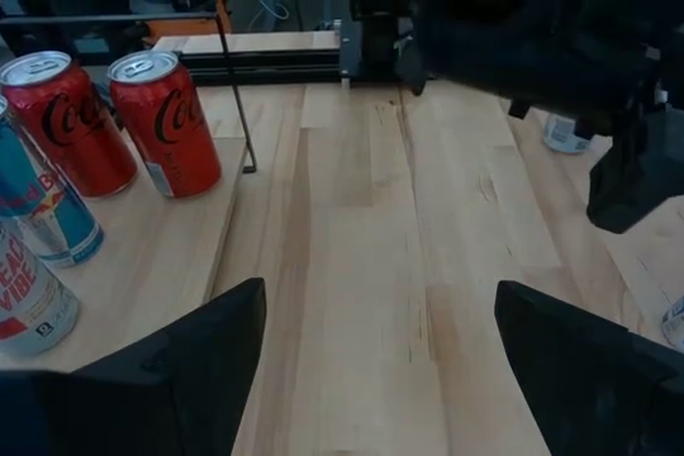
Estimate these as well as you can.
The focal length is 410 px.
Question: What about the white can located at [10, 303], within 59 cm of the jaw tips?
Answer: yes

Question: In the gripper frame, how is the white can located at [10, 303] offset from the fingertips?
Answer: left by 22.8 cm / down by 7.4 cm / forward by 12.8 cm

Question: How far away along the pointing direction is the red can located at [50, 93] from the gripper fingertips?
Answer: 24.2 cm

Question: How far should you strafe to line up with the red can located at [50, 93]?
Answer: left by 25.3 cm

